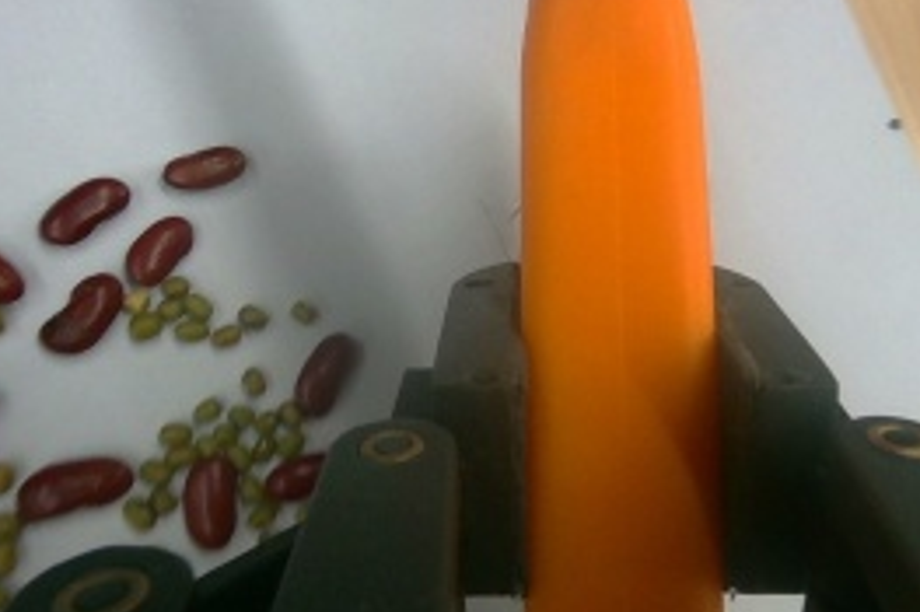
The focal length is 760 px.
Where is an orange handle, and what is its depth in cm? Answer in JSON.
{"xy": [613, 250], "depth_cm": 7.8}
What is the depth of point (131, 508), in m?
0.130
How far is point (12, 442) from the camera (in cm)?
12.6
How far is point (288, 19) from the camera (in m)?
0.160
